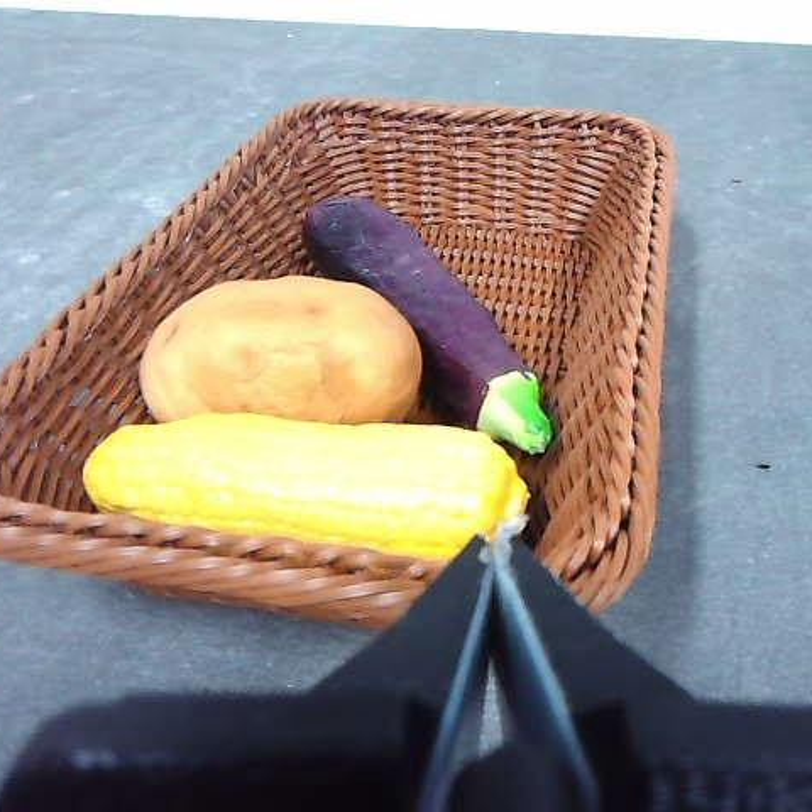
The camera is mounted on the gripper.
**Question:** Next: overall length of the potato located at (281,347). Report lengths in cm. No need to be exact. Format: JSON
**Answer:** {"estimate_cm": 9}

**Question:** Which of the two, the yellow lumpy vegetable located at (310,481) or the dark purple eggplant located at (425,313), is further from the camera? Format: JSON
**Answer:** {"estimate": "dark purple eggplant"}

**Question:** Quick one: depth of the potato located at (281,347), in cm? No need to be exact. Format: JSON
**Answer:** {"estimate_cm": 23}

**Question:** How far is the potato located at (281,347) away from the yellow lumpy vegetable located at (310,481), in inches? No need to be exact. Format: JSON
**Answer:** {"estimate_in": 2}

